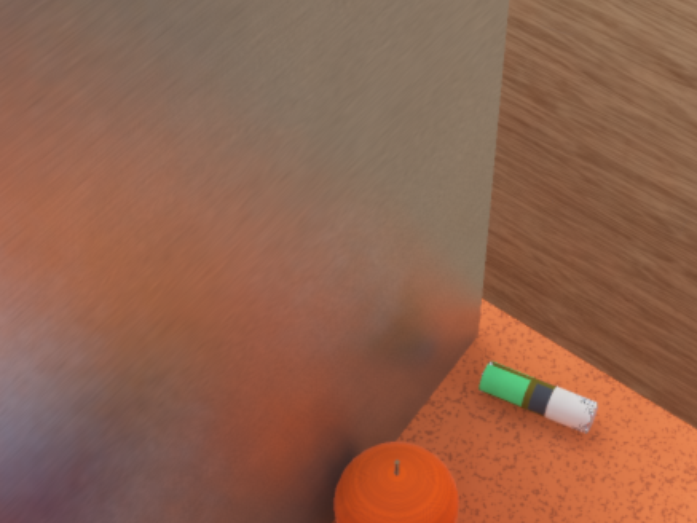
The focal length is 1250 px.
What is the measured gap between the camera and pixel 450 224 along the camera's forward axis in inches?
23.98

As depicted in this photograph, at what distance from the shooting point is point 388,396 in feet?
2.10

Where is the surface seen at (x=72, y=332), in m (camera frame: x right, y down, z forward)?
(-0.081, 0.021, 0.376)

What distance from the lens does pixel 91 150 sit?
347 mm

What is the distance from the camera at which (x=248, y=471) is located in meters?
0.53

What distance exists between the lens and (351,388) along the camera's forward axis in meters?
0.59

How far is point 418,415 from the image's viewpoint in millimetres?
693

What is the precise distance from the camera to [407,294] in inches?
23.63

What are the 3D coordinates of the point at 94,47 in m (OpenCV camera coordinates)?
(-0.065, -0.055, 0.330)

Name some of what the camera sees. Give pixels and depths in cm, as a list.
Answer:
- battery [538, 396]: 67.9 cm

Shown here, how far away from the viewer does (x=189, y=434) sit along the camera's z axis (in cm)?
46.8
